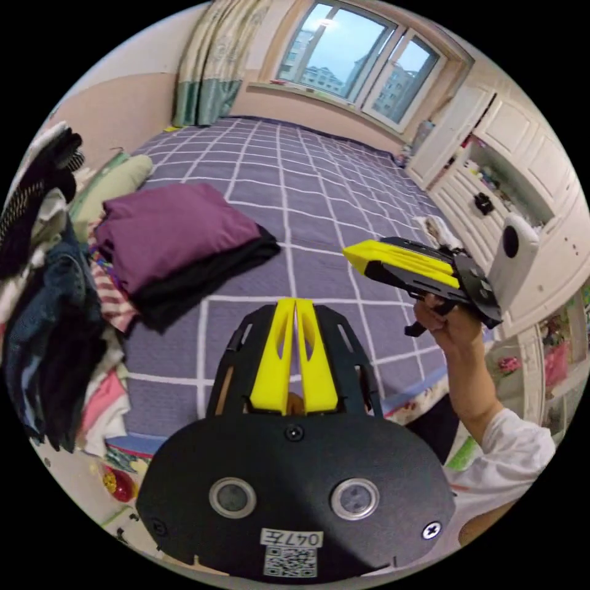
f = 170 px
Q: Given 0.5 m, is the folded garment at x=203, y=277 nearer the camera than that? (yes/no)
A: yes
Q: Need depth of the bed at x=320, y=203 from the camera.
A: approximately 0.610 m
